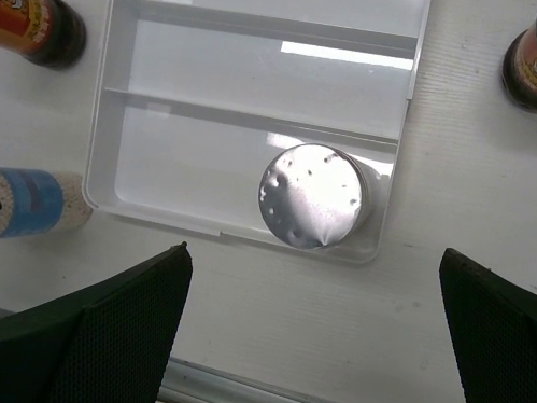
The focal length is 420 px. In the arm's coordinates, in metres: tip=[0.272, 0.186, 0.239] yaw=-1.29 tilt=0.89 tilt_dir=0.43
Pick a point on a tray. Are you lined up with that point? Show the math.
Tray: at (246, 53)
Going straight down, the gripper lands at: (345, 239)
Error right in the image ~ -0.112 m
Error up in the image ~ 0.155 m
Image right, in the arm's axes = (cos(yaw), sin(yaw)) = (cos(-1.29), sin(-1.29)) = (0.277, -0.961)
Image up, in the arm's axes = (-sin(yaw), cos(yaw)) = (0.961, 0.277)
Move = error right * image right + error up * image up = -0.112 * (0.277, -0.961) + 0.155 * (0.961, 0.277) = (0.118, 0.151) m
Target = tip + move = (0.272, 0.186) + (0.118, 0.151) = (0.390, 0.337) m
Distance to move = sqrt(0.118**2 + 0.151**2) = 0.192 m
Lined up (within 0.02 m)? 0.192 >= 0.02, so no
